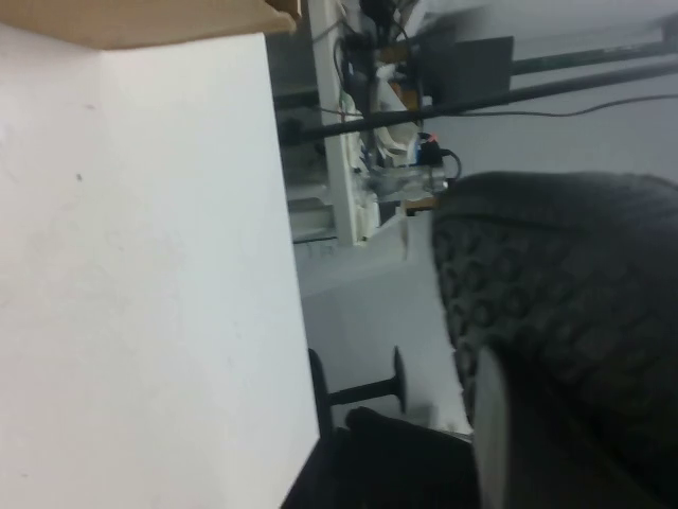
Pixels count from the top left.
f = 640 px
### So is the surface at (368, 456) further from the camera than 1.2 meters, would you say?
yes

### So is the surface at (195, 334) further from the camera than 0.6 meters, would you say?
no

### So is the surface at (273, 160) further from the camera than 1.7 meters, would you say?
no

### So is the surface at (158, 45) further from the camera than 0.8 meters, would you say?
no

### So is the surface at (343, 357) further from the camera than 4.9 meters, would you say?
no

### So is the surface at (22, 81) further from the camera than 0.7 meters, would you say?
no

